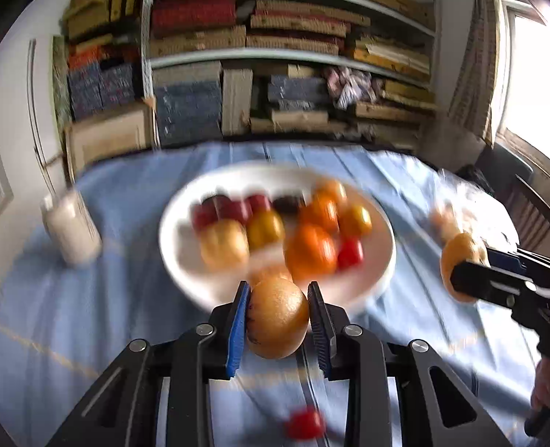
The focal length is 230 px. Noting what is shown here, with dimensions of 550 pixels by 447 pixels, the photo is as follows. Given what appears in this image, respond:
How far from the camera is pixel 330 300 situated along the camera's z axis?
19.1 centimetres

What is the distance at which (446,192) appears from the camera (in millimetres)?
290

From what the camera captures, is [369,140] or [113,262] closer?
[113,262]

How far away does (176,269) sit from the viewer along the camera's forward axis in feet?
0.60

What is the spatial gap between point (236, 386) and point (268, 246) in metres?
0.14

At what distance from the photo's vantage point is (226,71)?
3.411 ft

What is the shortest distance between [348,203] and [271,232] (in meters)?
0.13

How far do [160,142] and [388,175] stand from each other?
4.199ft

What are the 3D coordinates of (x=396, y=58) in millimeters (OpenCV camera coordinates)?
(766, -1072, 997)

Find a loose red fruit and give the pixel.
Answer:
[306,424]

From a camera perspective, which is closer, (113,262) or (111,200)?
(113,262)

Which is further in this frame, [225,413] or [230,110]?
[230,110]

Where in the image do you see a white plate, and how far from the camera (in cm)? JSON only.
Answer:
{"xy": [176, 245], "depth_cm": 21.8}

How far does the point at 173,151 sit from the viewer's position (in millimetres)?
485

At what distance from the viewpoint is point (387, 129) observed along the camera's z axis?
4.207ft

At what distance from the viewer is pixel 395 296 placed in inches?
8.05

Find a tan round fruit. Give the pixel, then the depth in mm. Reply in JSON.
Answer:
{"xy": [277, 318], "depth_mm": 100}

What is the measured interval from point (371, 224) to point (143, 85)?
4.470 feet

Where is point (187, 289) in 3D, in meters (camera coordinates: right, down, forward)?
(-0.069, 0.051, 0.162)

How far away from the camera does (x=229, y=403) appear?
4.90 inches
